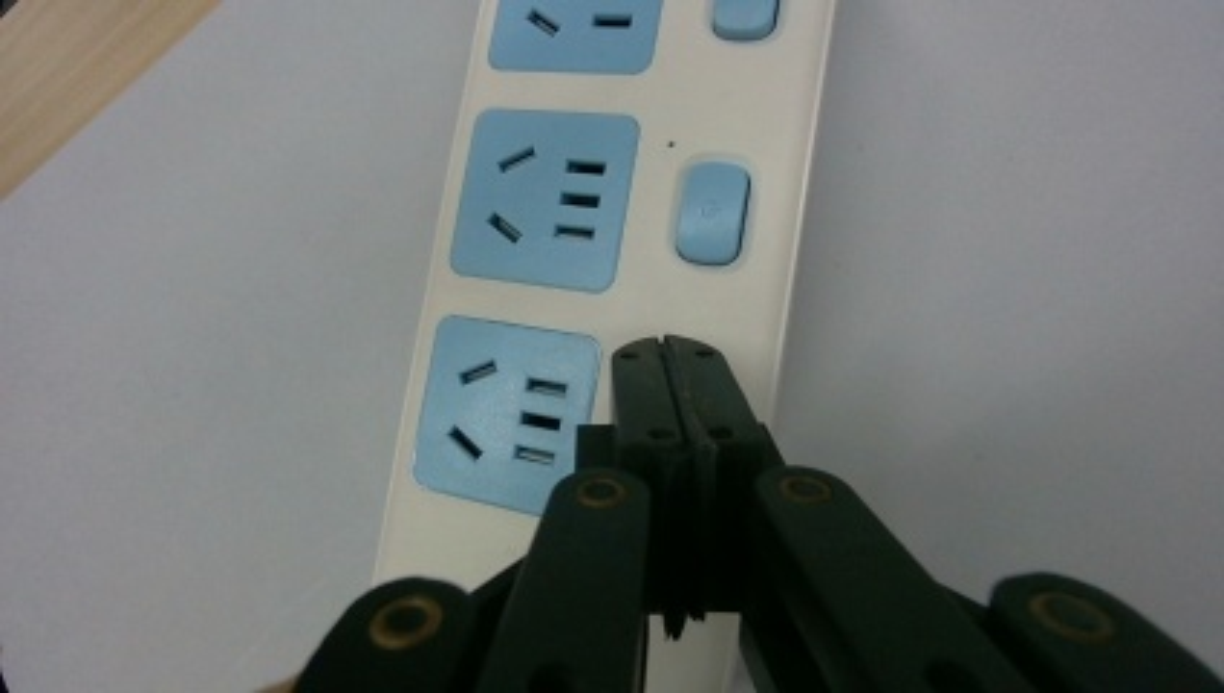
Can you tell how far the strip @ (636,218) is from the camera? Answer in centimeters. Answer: 11.5 cm or so.
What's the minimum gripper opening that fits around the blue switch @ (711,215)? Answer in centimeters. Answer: It measures about 1.2 cm.
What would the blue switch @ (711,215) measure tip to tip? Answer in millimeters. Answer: Probably 19 mm.
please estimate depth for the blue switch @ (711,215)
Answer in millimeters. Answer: It's roughly 110 mm from the lens.
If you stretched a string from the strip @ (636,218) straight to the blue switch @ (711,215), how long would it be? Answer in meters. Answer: I get 0.014 m.
